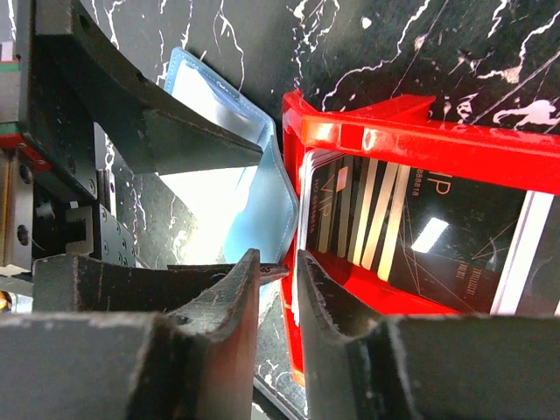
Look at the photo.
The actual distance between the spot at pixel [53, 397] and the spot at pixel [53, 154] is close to 0.105 meters.
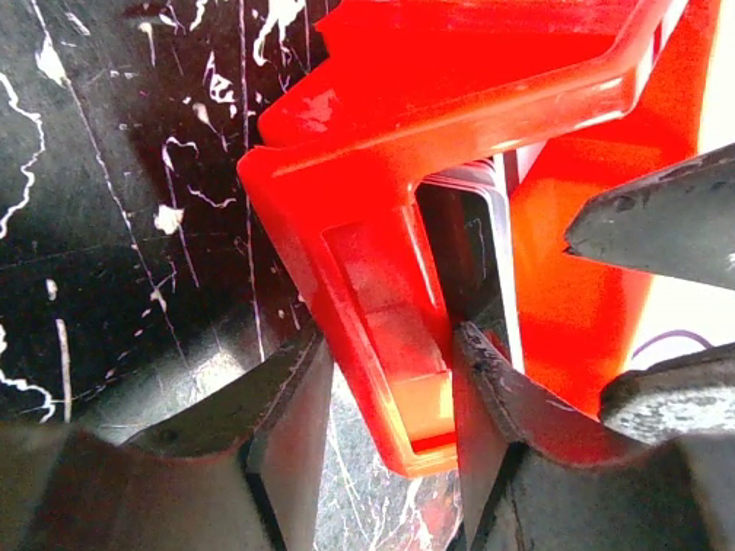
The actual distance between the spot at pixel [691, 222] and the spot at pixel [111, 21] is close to 0.116 meters.
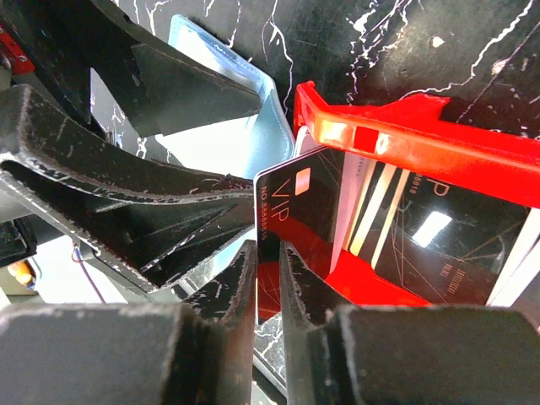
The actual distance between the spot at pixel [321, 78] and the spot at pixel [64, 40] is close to 0.122 meters.
